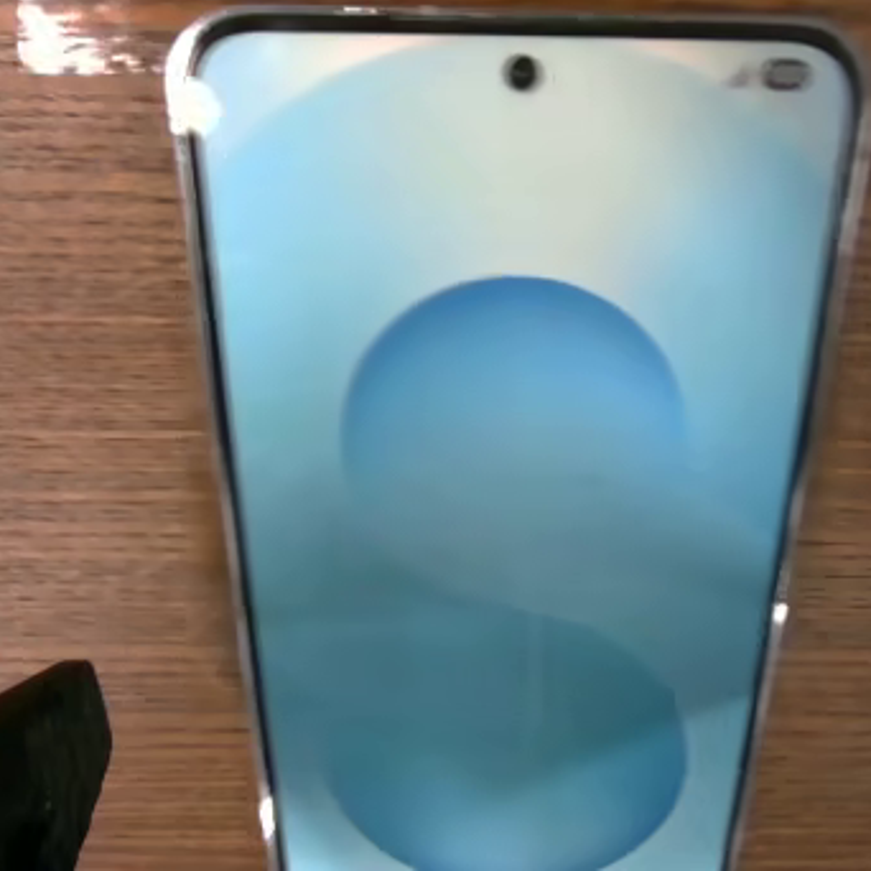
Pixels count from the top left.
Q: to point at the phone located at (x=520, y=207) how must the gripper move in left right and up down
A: You'd go 0.2 cm right and 5.2 cm up.
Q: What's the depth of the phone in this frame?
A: About 9.3 cm from the camera.
